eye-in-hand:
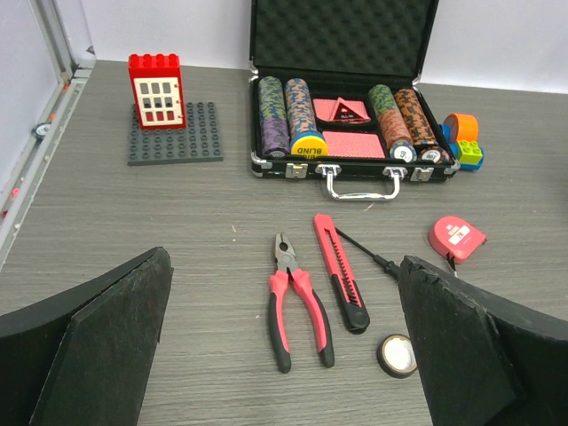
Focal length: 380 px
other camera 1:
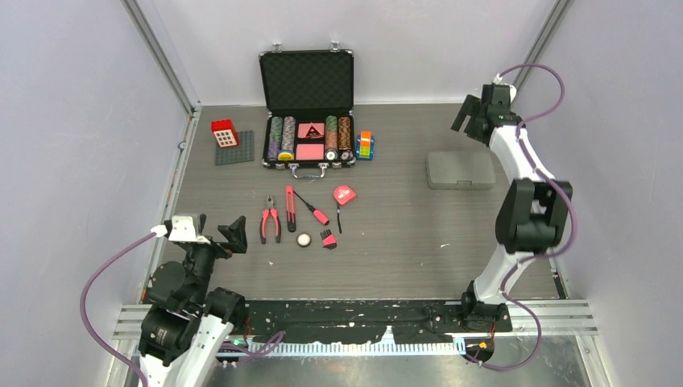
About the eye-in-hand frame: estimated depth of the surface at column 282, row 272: 421 mm
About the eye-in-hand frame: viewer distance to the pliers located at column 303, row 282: 415 mm
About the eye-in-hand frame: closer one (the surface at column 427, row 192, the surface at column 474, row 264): the surface at column 474, row 264
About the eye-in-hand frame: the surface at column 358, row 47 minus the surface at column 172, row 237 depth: 184 mm
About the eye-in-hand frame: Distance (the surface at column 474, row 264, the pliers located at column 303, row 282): 231 mm
